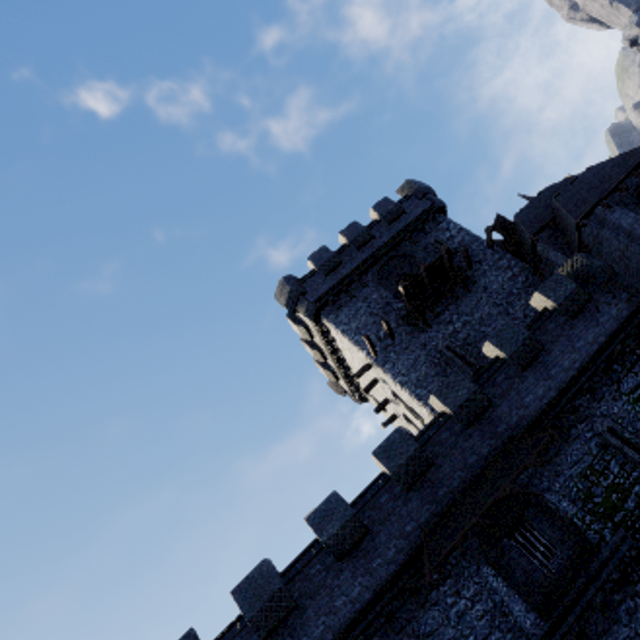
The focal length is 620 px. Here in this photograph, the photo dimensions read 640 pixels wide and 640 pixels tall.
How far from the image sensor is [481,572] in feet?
66.2

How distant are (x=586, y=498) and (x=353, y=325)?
56.2 ft

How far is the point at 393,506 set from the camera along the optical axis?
2200cm

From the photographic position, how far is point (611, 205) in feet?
85.3

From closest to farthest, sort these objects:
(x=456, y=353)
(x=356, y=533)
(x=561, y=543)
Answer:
(x=561, y=543)
(x=356, y=533)
(x=456, y=353)

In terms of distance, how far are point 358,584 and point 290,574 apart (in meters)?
2.33

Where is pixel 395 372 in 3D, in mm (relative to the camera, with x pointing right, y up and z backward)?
(4057, -2500, -32085)

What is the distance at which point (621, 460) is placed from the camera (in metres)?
20.3

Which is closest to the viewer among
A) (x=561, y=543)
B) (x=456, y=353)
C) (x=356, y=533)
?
(x=561, y=543)

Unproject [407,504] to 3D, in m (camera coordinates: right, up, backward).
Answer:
(3.14, -6.09, -21.86)

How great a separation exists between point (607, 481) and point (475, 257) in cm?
1697

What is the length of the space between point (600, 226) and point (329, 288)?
52.0 feet

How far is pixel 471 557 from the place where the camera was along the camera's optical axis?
20542 millimetres

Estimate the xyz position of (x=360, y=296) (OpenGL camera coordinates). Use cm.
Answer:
(253, 150, -3576)

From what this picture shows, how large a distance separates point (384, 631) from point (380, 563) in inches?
72.8

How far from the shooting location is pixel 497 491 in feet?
66.3

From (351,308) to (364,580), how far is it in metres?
17.0

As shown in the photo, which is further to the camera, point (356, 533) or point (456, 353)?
point (456, 353)

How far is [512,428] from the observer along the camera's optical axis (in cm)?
2193

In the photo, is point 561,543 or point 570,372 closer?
point 561,543

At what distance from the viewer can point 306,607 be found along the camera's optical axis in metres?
21.3

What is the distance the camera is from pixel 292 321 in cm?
3877
